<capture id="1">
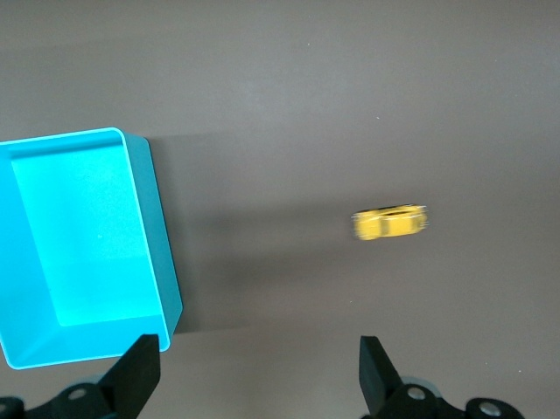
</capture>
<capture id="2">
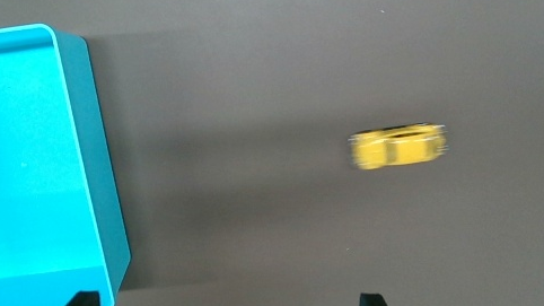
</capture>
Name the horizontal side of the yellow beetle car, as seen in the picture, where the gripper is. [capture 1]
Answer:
left
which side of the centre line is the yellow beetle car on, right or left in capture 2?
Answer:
right
